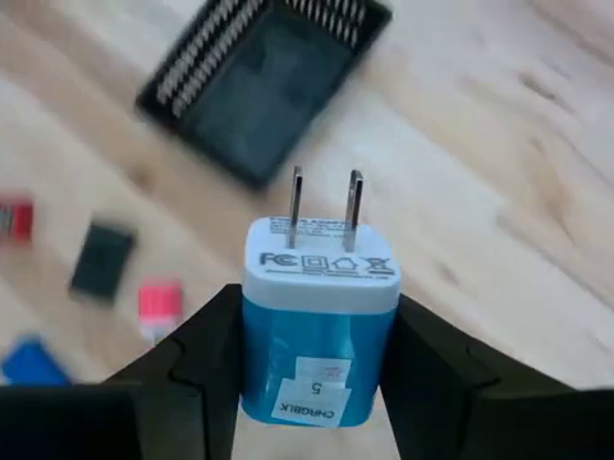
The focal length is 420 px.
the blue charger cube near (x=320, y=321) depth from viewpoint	8.1 centimeters.
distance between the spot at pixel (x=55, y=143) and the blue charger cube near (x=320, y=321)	34.1 centimeters.
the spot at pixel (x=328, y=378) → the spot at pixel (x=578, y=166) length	32.2 centimeters.
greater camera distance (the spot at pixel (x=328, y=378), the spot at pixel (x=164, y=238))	The spot at pixel (x=164, y=238).
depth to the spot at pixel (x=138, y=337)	32.1 centimeters.
